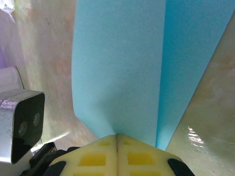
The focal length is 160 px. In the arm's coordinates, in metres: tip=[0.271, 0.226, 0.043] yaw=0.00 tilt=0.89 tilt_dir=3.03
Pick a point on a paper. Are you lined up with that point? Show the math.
Paper: pixel (121, 53)
Going straight down, the gripper lands at: (144, 125)
Error right in the image ~ -0.017 m
Error up in the image ~ 0.046 m
Image right, in the arm's axes = (cos(yaw), sin(yaw)) = (cos(0.00), sin(0.00)) = (1.000, 0.000)
Image up, in the arm's axes = (-sin(yaw), cos(yaw)) = (0.000, 1.000)
Move = error right * image right + error up * image up = -0.017 * (1.000, 0.000) + 0.046 * (0.000, 1.000) = (-0.017, 0.046) m
Goal = tip + move = (0.271, 0.226) + (-0.017, 0.046) = (0.254, 0.272) m
Distance to move = sqrt((-0.017)**2 + 0.046**2) = 0.049 m
Lined up (within 0.02 m)? 0.049 >= 0.02, so no
